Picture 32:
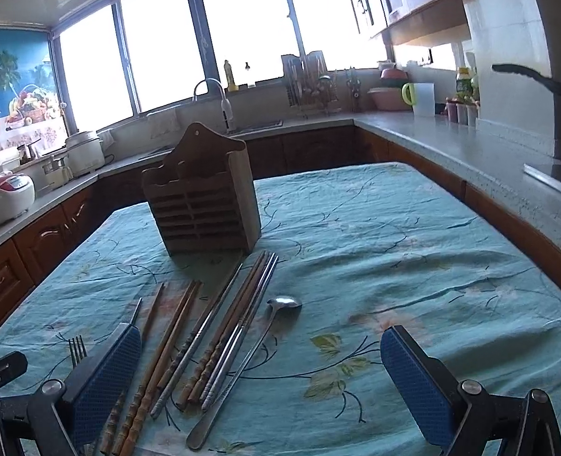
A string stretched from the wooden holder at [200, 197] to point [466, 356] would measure 34.6 centimetres.
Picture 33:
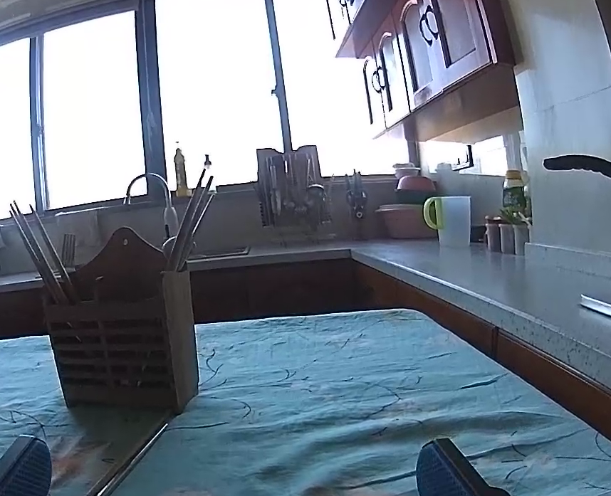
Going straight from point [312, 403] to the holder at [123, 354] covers 19.0 centimetres.
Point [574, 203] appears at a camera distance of 75.6 centimetres.
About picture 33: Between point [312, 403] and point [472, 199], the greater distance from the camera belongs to point [472, 199].
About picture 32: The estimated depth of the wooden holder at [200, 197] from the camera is 36.8 centimetres.
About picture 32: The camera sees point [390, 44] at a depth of 166.6 centimetres.
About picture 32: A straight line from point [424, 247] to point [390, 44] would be 200.3 centimetres long.
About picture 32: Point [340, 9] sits 159.6 centimetres from the camera.
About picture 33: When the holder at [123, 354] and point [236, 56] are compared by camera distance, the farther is point [236, 56].
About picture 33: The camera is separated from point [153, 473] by 27.8 centimetres.
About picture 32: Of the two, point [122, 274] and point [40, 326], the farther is point [122, 274].
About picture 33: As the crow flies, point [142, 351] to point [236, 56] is 206.2 centimetres.
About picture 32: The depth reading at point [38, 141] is 148.2 centimetres.
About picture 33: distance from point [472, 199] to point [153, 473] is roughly 163.7 centimetres
